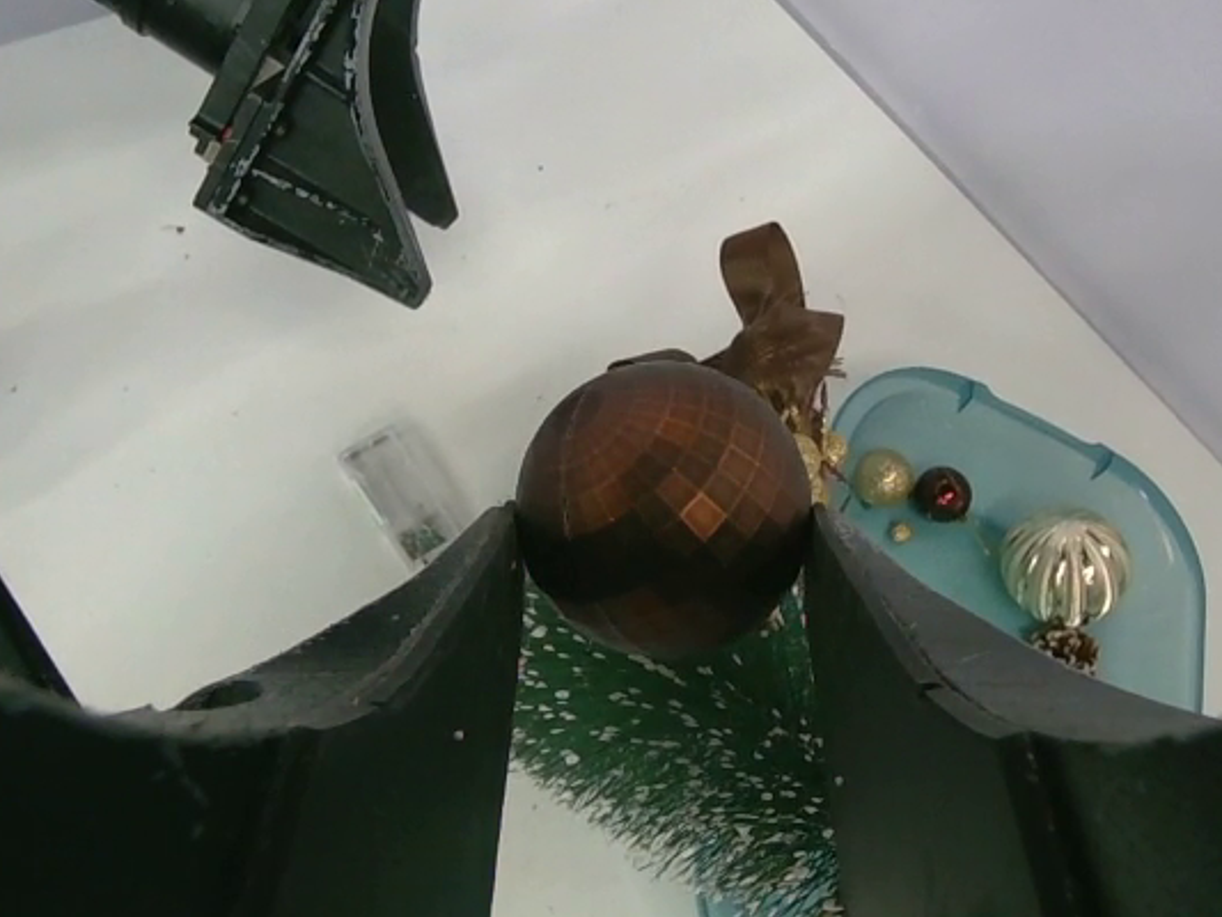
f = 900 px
In real life, the one that is shorter in length out of the brown faceted ball ornament and the silver ribbed ball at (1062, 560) is the brown faceted ball ornament.
Pushing the brown faceted ball ornament to the silver ribbed ball moves it, in depth from the camera, farther
The horizontal direction the silver ribbed ball must move in the image to reach the brown faceted ball ornament is left.
